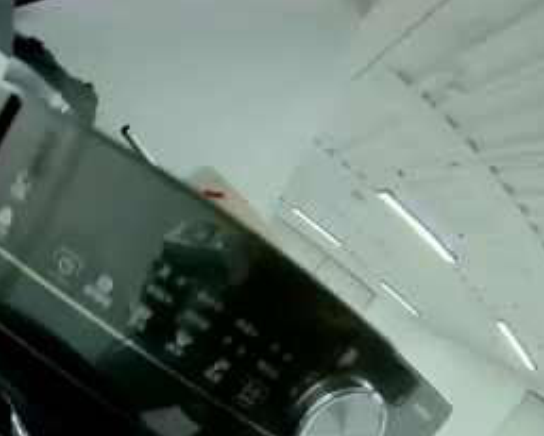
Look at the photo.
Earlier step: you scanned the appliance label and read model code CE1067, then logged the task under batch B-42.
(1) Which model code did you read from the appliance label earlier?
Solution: CE1067
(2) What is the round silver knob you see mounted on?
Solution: The silver knob is on the dark glossy control panel.
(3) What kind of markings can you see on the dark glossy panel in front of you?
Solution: The panel has small, light-coloured icons and lettering on it, including a power symbol.
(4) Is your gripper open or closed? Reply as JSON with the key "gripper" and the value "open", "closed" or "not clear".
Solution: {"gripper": "not clear"}
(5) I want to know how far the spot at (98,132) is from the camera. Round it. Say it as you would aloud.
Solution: Seventeen centimetres
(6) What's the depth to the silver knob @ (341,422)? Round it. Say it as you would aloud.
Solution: Eighteen centimetres
